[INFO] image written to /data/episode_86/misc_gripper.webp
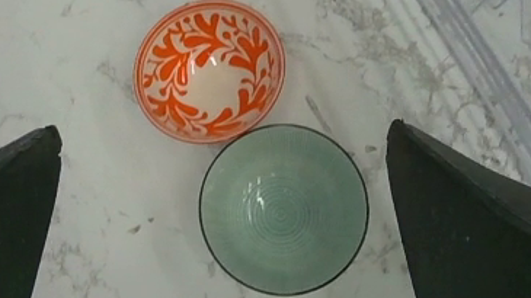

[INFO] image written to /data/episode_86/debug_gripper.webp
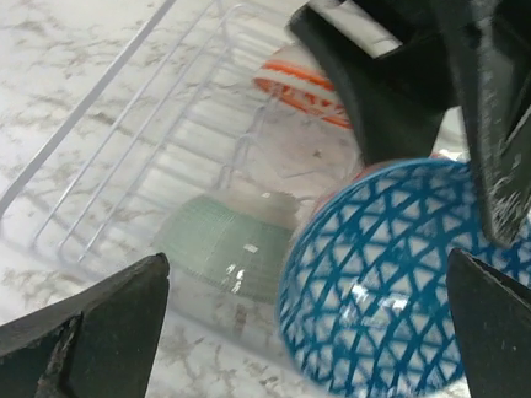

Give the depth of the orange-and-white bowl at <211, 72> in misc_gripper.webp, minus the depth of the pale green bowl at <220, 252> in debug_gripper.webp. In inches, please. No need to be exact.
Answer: 8 in
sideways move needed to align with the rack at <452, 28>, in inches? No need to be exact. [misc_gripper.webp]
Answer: 7 in right
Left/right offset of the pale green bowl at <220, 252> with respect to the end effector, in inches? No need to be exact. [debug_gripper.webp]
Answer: 2 in left
